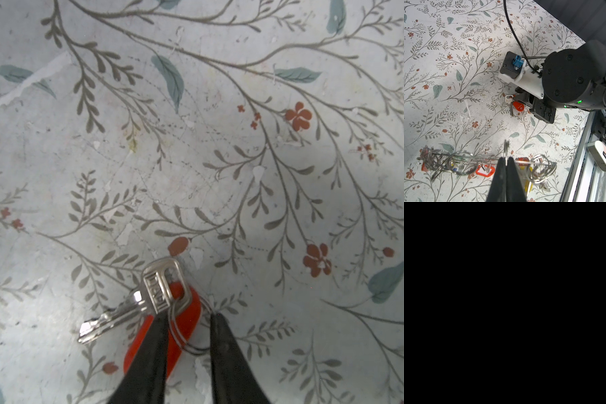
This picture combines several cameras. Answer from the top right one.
(1) can u tell if the metal rail at (584, 166) is left or right of gripper
Tell me briefly.
Solution: Relative to the end effector, the metal rail at (584, 166) falls on the right.
(2) Tool tip moves 6.6 centimetres along its heading. Still short of the metal rail at (584, 166) afterwards?
Solution: Yep.
